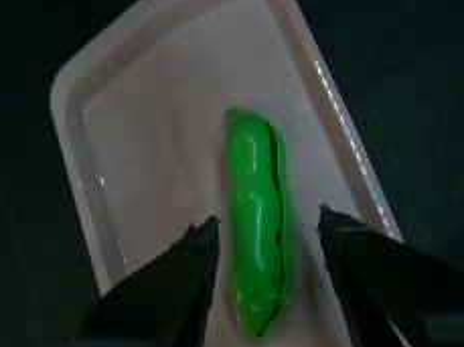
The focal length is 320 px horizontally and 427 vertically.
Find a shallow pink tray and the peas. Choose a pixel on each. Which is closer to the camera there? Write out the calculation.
Shallow pink tray: at (138, 76), depth ≈ 21.3 cm
Peas: at (258, 218), depth ≈ 15.9 cm
Compare the depths: 15.9 < 21.3
Answer: peas
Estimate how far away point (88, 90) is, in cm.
21.2
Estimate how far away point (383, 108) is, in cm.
18.9
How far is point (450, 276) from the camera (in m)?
0.08
